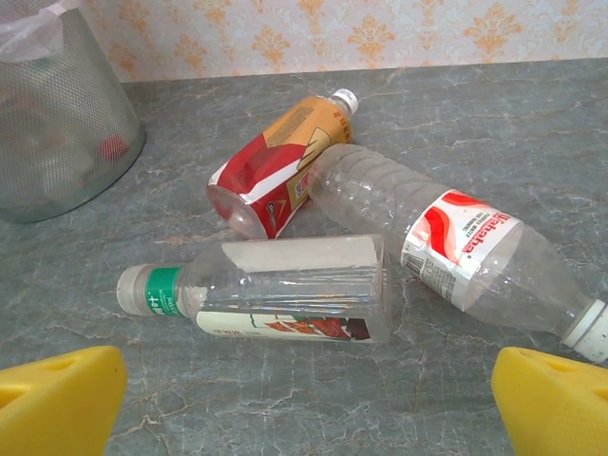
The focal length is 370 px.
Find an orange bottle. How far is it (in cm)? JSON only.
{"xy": [275, 166], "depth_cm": 30.5}
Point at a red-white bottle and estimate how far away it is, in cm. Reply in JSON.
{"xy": [456, 246], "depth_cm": 22.4}
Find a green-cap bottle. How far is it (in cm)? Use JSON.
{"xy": [271, 290], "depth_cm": 22.9}
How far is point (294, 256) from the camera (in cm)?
23.5
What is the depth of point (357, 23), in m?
0.46
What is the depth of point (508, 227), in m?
0.22
